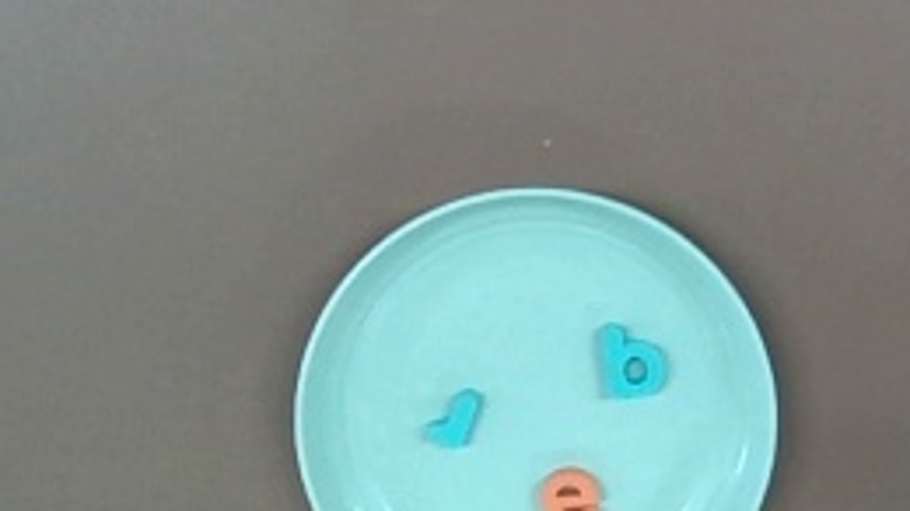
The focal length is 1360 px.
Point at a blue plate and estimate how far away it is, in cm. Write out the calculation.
Pixel: (540, 390)
Opposite edges: (295, 421), (775, 421)
Apparent span = 775 - 295 = 480 px
Actual span ≈ 19.8 cm
Depth = focal length × actual span / apparent span = 1360 × 19.8 / 480 = 56.1 cm
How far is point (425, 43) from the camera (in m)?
0.56
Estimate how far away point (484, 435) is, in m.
0.58
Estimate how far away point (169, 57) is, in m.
0.56
